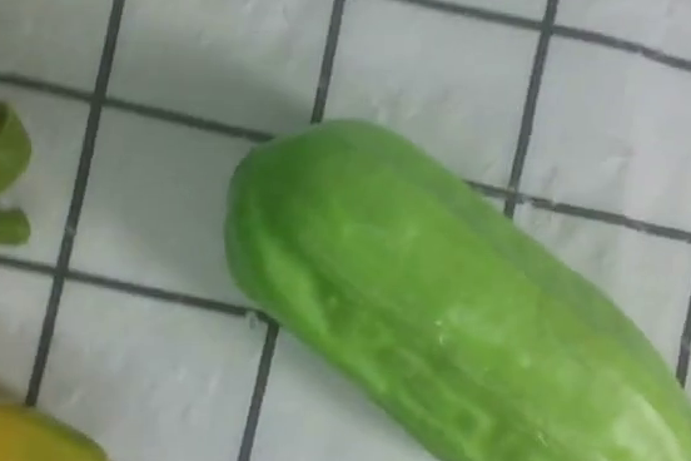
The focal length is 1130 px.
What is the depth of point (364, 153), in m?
0.215
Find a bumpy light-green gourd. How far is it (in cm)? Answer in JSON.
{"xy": [478, 338], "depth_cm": 21.3}
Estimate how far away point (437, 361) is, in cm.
21.4
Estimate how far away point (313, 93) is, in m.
0.258
